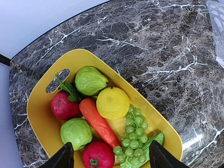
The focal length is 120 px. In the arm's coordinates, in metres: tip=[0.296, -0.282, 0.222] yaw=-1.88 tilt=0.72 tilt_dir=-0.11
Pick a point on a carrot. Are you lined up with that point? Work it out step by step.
Carrot: at (98, 123)
Where the gripper would land, going straight down: (125, 129)
Error right in the picture ≈ -0.060 m
Error up in the picture ≈ 0.016 m
Picture right, in the arm's axes = (cos(yaw), sin(yaw)) = (cos(-1.88), sin(-1.88)) = (-0.304, -0.953)
Picture up, in the arm's axes = (-sin(yaw), cos(yaw)) = (0.953, -0.304)
Move = error right × picture right + error up × picture up = -0.060 × (-0.304, -0.953) + 0.016 × (0.953, -0.304) = (0.033, 0.052) m
New position = tip + move = (0.296, -0.282) + (0.033, 0.052) = (0.329, -0.230) m
Distance to move = √(0.033² + 0.052²) = 0.062 m
Lined up (within 0.02 m)? 0.062 ≥ 0.02, so no
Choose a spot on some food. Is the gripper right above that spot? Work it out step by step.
Food: at (108, 102)
Where the gripper would land, going straight down: (125, 129)
Error right in the picture ≈ -0.030 m
Error up in the picture ≈ 0.059 m
Picture right, in the arm's axes = (cos(yaw), sin(yaw)) = (cos(-1.88), sin(-1.88)) = (-0.304, -0.953)
Picture up, in the arm's axes = (-sin(yaw), cos(yaw)) = (0.953, -0.304)
Move = error right × picture right + error up × picture up = -0.030 × (-0.304, -0.953) + 0.059 × (0.953, -0.304) = (0.065, 0.011) m
New position = tip + move = (0.296, -0.282) + (0.065, 0.011) = (0.361, -0.271) m
Distance to move = √(0.065² + 0.011²) = 0.066 m
Lined up (within 0.02 m)? 0.066 ≥ 0.02, so no
